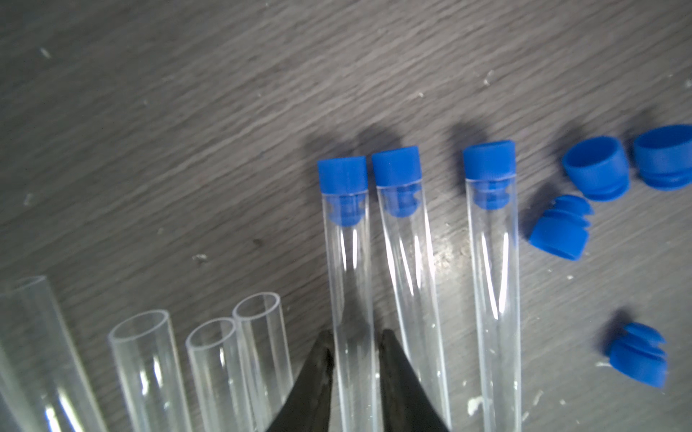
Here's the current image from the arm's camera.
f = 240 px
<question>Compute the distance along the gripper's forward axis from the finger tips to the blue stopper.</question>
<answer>0.4 inches</answer>
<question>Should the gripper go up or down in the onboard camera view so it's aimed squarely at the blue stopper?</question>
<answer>up</answer>
